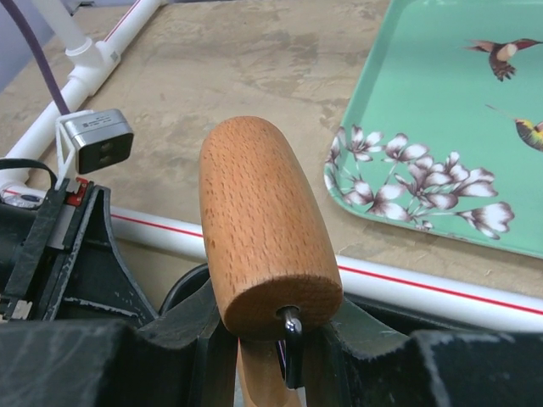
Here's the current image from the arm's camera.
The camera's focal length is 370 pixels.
**Before the grasp: does the roller barrel at <270, 252> fit within a 1 centimetre grip aperture?
(A) No (B) Yes**
(A) No

**So how far away from us is the green tray at <479, 147> in this picture?
(A) 57.3 centimetres (B) 28.3 centimetres**
(B) 28.3 centimetres

**How much is the distance from the green tray at <479, 147> to the roller barrel at <270, 252>?
(A) 26.6 centimetres (B) 48.4 centimetres**
(A) 26.6 centimetres

